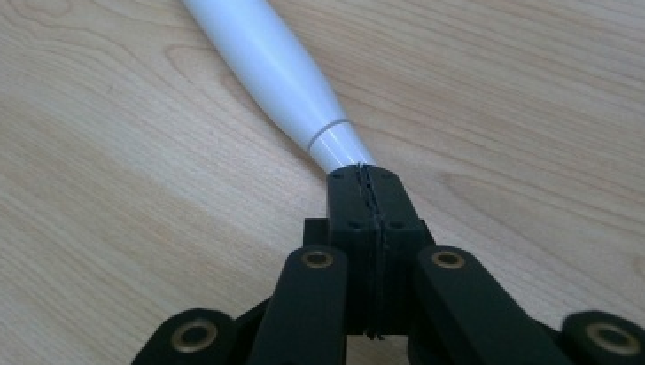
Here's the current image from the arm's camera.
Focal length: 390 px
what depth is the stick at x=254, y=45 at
13.1 cm
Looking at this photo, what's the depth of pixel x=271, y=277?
12.1 cm
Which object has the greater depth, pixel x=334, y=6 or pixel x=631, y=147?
pixel x=334, y=6
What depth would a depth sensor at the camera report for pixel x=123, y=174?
13.7 cm
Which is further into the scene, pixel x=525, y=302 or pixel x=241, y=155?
pixel x=241, y=155
